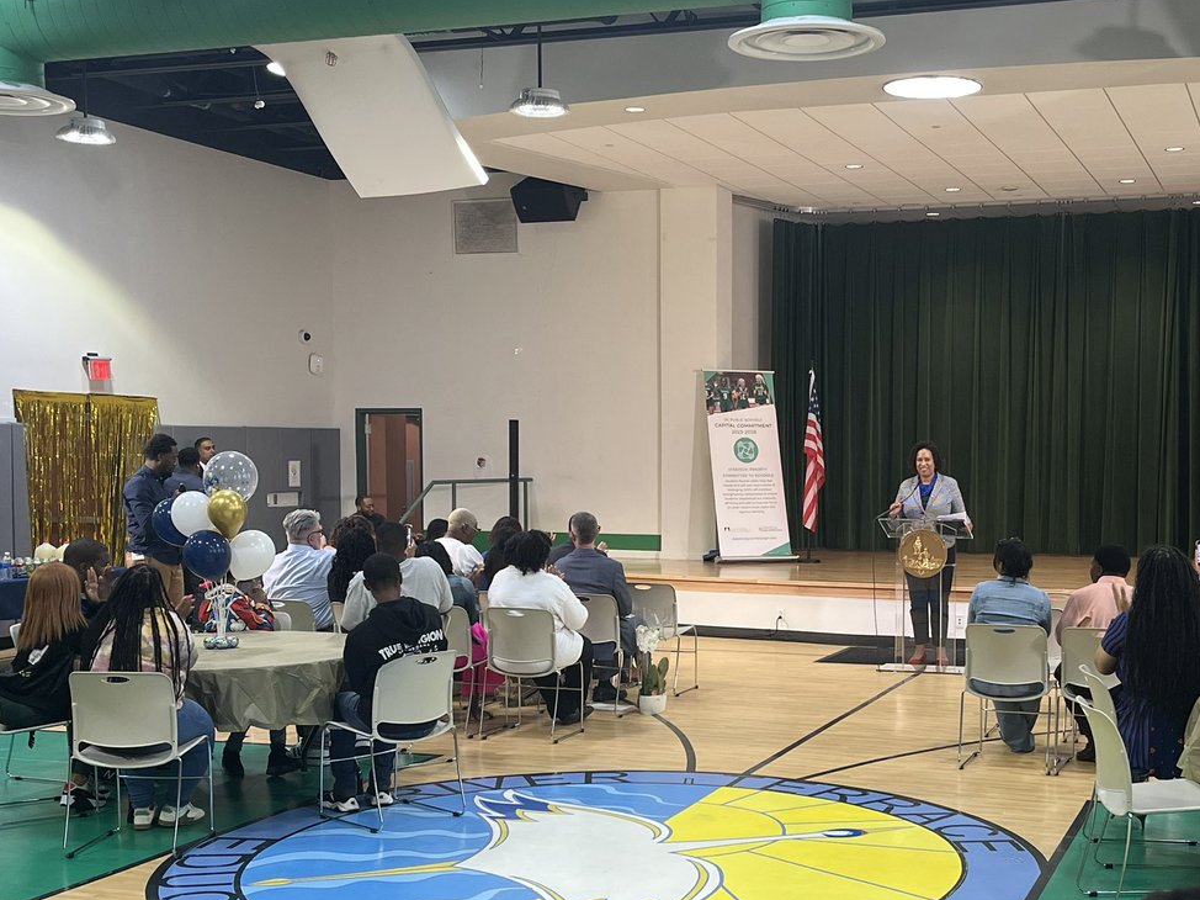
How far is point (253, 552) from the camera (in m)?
7.137
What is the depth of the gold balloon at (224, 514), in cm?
711.3
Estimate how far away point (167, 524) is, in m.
7.598
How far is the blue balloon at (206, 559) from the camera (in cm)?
691.8
